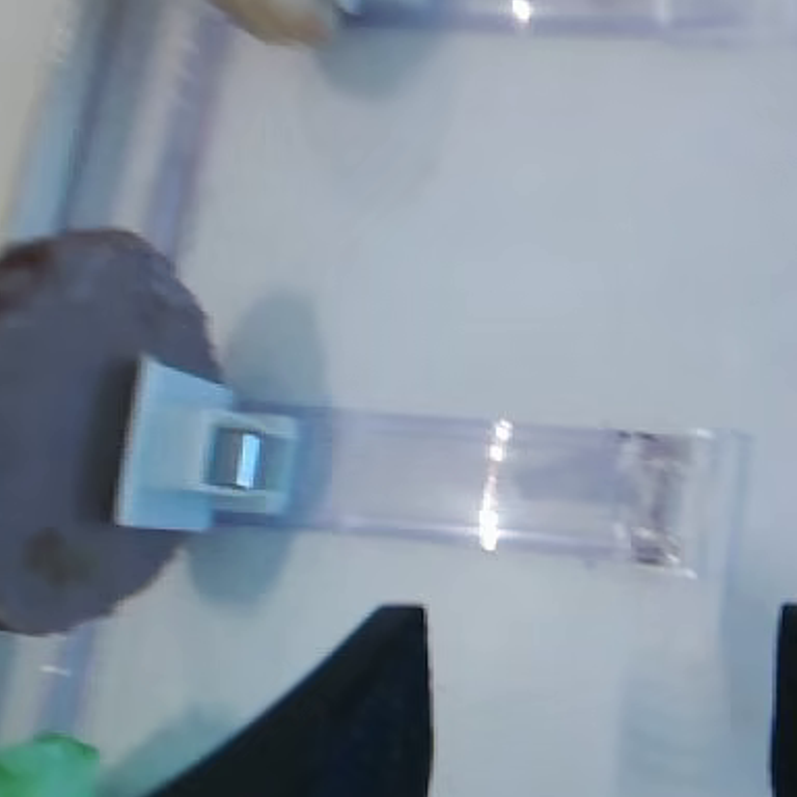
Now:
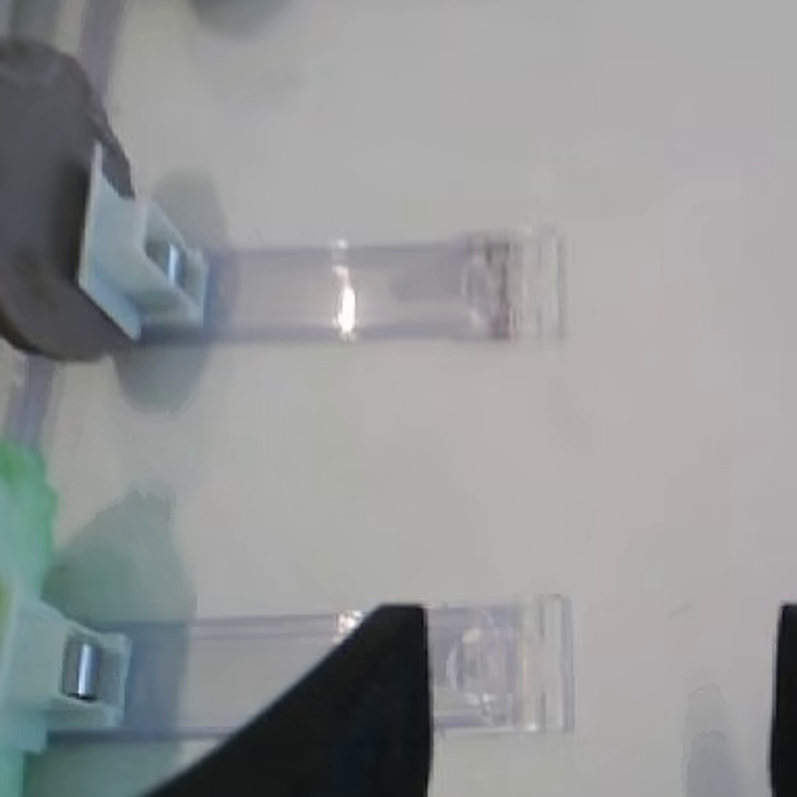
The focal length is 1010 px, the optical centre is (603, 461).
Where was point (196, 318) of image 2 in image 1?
[280, 507]
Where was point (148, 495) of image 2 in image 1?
[216, 722]
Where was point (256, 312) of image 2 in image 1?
[355, 495]
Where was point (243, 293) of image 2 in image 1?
[342, 466]
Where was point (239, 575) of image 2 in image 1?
out of view
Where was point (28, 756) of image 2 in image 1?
out of view
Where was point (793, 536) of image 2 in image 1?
out of view
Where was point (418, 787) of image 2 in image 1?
on the gripper
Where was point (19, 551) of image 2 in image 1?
out of view
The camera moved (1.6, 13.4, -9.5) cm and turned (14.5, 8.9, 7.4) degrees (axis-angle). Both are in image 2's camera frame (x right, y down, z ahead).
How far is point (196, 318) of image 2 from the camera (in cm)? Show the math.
In image 1: (280, 507)
Lens distortion: small
With the camera's turn undone = (280, 507) rotated by (-14.5, -8.9, -7.4) degrees = (101, 842)
Shift in y = 842 - 318 = 524 px
Pixels from centre = 842 - 461 = 381 px
Depth = (focal length * move down - pixels from centre * move ahead) / shift = (1010 * 13.4 - 381 * (-9.5)) / 524 = (13534 - (-3619.5)) / 524 = 17153.5 / 524 = 32.7 cm
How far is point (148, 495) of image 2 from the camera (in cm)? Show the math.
In image 1: (216, 722)
Lens distortion: small
With the camera's turn undone = (216, 722) rotated by (-14.5, -8.9, -7.4) degrees = (26, 1128)
Shift in y = 1128 - 495 = 633 px
Pixels from centre = 1128 - 461 = 667 px
Depth = (focal length * move down - pixels from centre * move ahead) / shift = (1010 * 13.4 - 667 * (-9.5)) / 633 = (13534 - (-6336.5)) / 633 = 19870.5 / 633 = 31.4 cm
